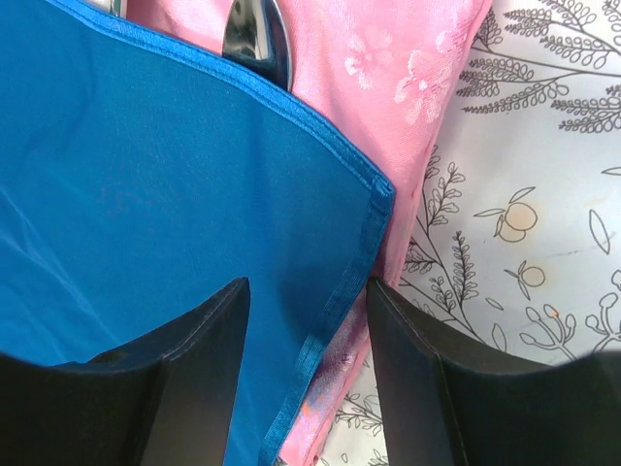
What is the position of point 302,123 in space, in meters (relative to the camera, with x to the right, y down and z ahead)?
(-0.003, -0.041, 0.137)

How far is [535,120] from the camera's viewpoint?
116 millimetres

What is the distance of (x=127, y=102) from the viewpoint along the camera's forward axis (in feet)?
0.56

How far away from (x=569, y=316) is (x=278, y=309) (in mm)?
105

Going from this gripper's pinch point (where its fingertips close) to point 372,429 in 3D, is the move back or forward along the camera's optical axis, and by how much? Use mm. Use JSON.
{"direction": "forward", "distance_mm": 20}

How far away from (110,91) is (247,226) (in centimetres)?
9.3

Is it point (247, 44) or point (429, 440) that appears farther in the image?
point (247, 44)

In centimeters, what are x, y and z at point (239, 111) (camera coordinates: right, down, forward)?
(-2.8, -4.9, 14.9)

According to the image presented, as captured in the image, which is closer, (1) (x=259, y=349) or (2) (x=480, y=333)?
(2) (x=480, y=333)

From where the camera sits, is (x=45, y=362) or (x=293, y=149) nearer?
(x=293, y=149)

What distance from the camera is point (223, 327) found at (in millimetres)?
104

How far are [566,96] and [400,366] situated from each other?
9.2 cm

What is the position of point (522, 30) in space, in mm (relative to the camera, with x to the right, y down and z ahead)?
(63, -62, 113)

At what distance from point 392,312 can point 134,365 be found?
67mm

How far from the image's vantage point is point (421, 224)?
0.458 ft

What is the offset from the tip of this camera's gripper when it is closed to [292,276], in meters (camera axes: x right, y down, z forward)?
(-0.006, -0.003, 0.006)

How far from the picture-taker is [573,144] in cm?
11.3

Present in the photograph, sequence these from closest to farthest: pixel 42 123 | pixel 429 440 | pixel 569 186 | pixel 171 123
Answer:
pixel 429 440
pixel 569 186
pixel 171 123
pixel 42 123

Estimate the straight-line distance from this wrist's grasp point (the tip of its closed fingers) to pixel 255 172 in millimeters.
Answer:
50

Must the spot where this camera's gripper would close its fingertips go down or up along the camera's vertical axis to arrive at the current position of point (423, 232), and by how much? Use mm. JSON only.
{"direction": "up", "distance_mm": 21}

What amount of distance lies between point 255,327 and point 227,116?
0.09 metres

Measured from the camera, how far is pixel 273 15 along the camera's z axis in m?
0.13

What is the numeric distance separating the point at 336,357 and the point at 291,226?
0.181 feet

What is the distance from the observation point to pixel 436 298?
0.14 m

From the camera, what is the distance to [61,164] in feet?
0.70

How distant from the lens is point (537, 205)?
121 mm

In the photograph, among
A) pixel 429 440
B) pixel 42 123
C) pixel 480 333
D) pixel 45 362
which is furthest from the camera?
pixel 45 362
